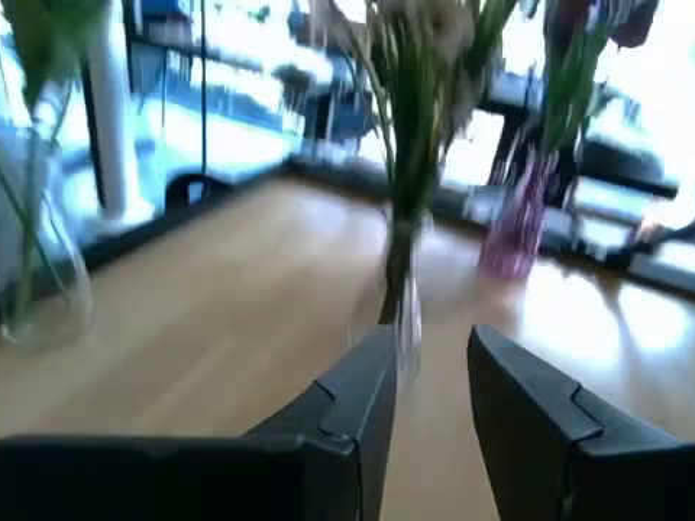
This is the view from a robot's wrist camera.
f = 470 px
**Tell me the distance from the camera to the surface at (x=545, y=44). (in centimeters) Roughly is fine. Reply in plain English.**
It's about 46 centimetres away.

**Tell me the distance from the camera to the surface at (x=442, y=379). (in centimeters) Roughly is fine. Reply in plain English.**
39 centimetres, roughly.

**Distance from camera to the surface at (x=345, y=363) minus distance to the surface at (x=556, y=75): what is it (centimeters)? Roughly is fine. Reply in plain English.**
-38 centimetres, approximately.

